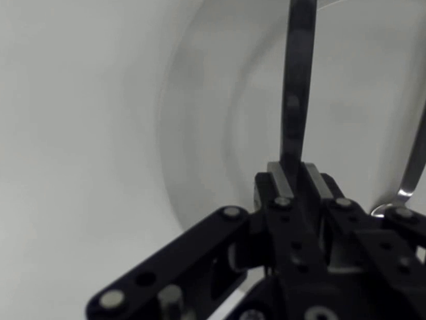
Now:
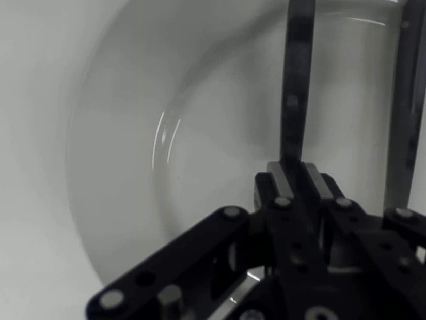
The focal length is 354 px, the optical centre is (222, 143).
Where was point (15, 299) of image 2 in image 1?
[61, 207]
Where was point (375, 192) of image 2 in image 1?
[402, 150]
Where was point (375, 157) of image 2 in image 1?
[408, 121]
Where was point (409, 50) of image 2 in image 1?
out of view
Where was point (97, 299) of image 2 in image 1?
on the gripper
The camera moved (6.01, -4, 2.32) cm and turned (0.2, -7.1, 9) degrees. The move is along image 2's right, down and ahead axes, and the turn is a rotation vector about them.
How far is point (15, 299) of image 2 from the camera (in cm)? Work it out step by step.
Match in image 1: (61, 207)
Lens distortion: small
Without the rotation = (61, 207) rotated by (-0.2, 7.1, -9) degrees = (122, 225)
Parallax in x = 122 − 15 = 107 px
Pixels from centre = 122 − 222 = -100 px
Depth = (focal length × move right − pixels from centre × move ahead) ÷ parallax = (354 × 6.01 − (-100) × 2.32) ÷ 107 = (2127.54 − (-232)) ÷ 107 = 2359.54 ÷ 107 = 22.1 cm
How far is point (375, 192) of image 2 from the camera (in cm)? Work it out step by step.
Match in image 1: (402, 150)
Lens distortion: small
Without the rotation = (402, 150) rotated by (-0.2, 7.1, -9) degrees = (460, 118)
Parallax in x = 460 − 375 = 85 px
Pixels from centre = 460 − 222 = 238 px
Depth = (focal length × move right − pixels from centre × move ahead) ÷ parallax = (354 × 6.01 − 238 × 2.32) ÷ 85 = (2127.54 − 552.16) ÷ 85 = 1575.38 ÷ 85 = 18.5 cm
